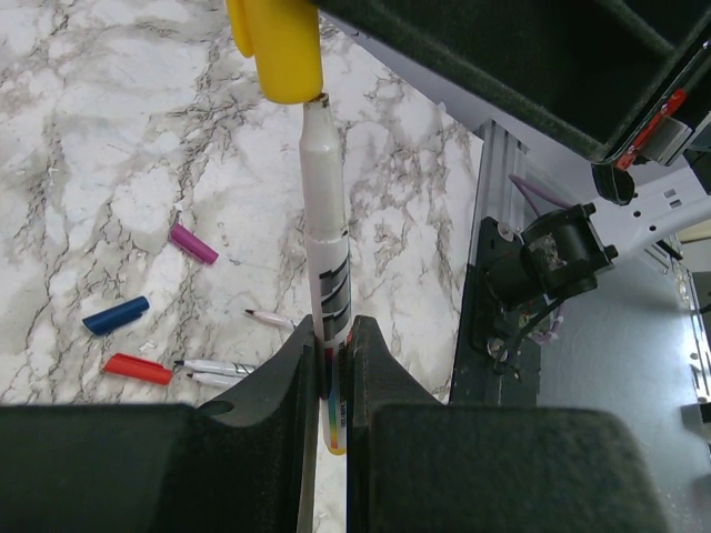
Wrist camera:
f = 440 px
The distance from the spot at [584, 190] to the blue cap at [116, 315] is 73.8 cm.
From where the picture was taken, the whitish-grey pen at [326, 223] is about 9.2 cm away.
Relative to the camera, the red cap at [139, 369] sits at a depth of 29.3 cm.
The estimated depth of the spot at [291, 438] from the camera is 7.6 cm.
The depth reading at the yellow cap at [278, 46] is 7.0 cm.
